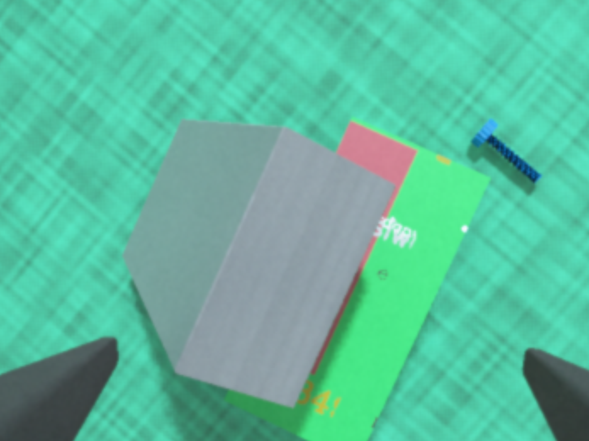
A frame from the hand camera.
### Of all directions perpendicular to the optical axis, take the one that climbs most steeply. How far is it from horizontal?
7 degrees

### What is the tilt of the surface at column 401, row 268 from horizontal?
0 degrees

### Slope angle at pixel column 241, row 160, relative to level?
61 degrees

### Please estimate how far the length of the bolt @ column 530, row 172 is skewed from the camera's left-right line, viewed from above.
41 degrees

